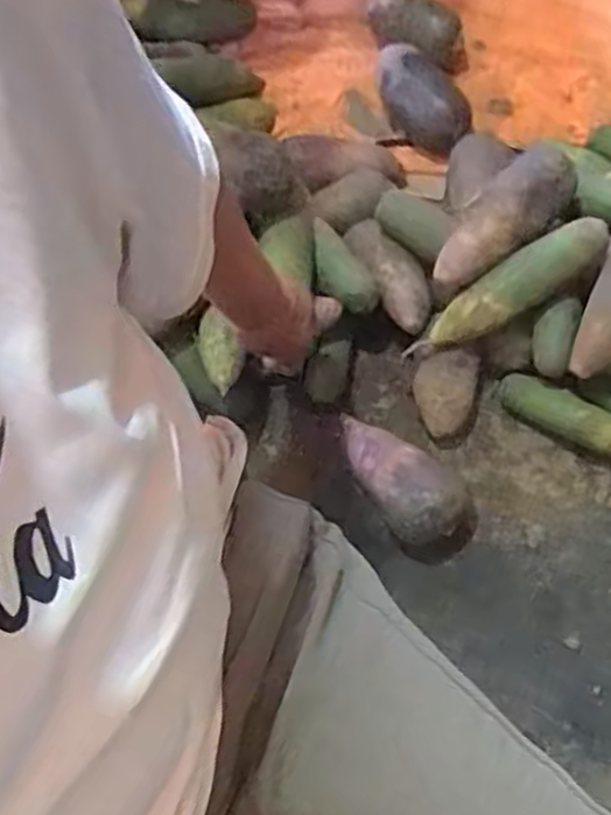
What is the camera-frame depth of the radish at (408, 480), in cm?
83.9
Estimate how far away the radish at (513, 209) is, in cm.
82.3
